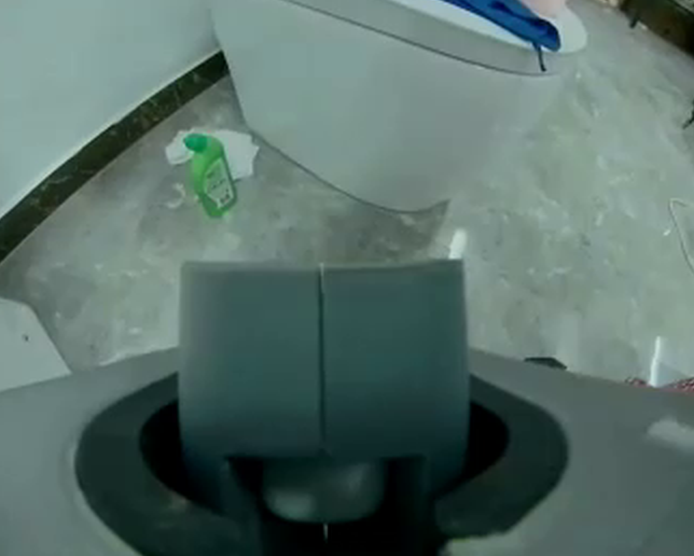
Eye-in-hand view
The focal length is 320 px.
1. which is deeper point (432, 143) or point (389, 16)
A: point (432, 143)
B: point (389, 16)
A: point (432, 143)
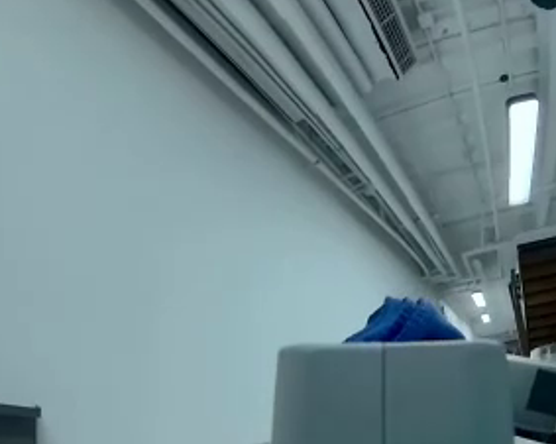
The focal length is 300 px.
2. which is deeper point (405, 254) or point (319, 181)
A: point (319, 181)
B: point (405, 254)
B: point (405, 254)
